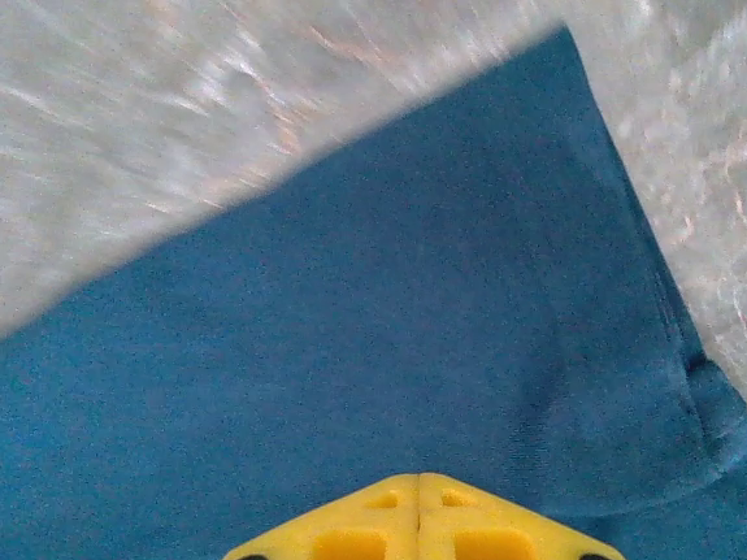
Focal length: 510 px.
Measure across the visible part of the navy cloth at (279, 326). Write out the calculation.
True span ≈ 21.1 cm
Opposite edges: (27, 326), (693, 326)
Span in pixels = 693 - 27 = 666 px
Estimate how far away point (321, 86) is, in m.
0.136
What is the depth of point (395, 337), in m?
0.150
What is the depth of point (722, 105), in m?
0.121
